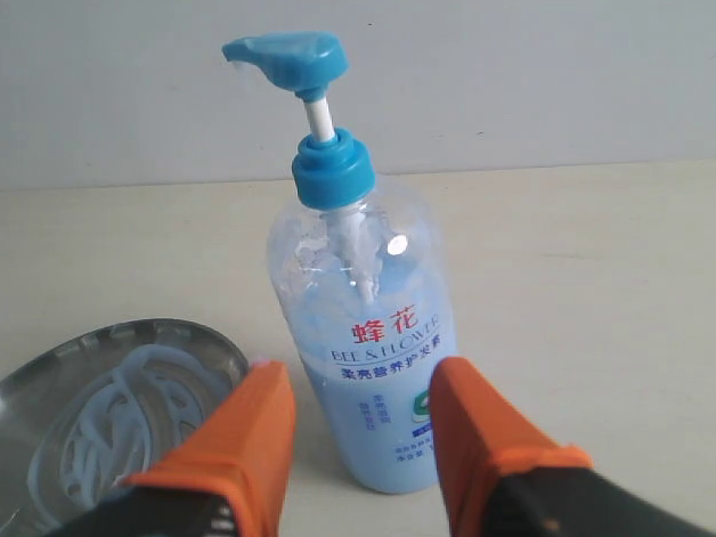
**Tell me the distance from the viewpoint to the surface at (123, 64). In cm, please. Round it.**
59

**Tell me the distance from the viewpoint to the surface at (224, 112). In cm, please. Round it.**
61

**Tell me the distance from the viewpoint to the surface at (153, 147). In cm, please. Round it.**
66

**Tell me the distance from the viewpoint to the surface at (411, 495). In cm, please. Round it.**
34

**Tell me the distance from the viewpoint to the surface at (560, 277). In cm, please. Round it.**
45

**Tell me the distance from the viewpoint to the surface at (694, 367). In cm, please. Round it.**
37

